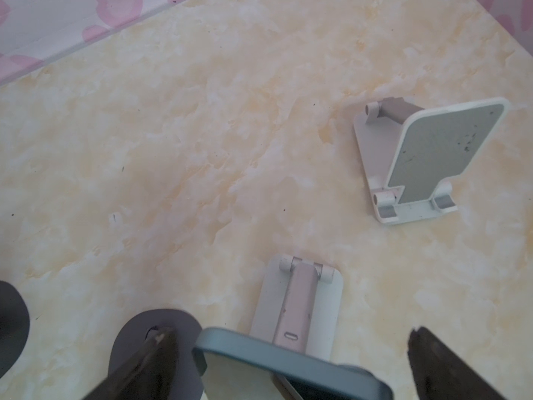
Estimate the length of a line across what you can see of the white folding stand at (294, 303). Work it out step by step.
Actual size ≈ 6.7 cm
Edge pixels: (260, 295), (338, 315)
Size in pixels = √((338 - 260)² + (315 - 295)²) = 81 px
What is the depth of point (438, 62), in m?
0.278
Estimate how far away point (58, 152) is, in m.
0.269
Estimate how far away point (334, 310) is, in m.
0.207
